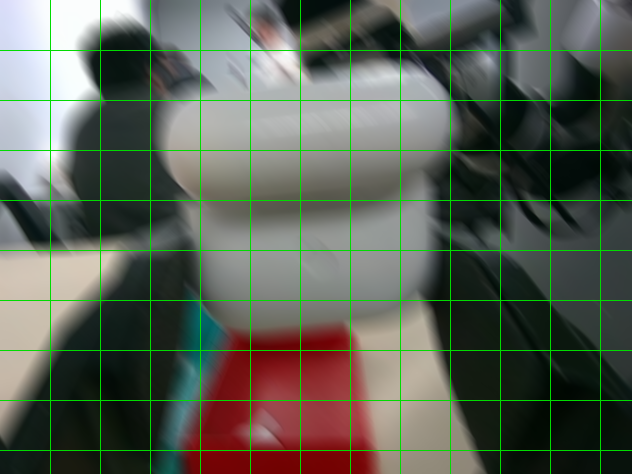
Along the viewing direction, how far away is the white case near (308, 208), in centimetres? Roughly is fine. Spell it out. Eight centimetres
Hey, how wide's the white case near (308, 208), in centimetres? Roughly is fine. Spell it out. Five centimetres
